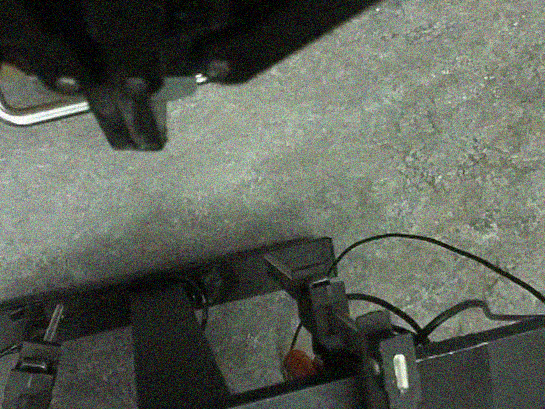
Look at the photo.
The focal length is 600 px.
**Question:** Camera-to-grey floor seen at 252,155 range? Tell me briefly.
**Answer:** About 41.3 inches.

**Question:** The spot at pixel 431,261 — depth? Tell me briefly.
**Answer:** Around 45.7 inches.

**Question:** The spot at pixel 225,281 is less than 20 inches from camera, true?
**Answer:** nope

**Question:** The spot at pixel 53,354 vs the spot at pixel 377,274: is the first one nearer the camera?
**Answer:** yep

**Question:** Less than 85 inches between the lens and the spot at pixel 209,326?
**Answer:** yep

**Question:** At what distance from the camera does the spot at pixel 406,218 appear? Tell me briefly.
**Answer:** Maybe 45.0 inches.

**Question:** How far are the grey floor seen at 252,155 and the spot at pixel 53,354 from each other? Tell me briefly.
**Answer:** They're about 28.7 inches apart.

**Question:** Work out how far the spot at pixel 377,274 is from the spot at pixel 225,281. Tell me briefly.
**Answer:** Looks like 12.3 inches.

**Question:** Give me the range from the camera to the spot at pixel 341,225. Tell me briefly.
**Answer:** About 43.6 inches.

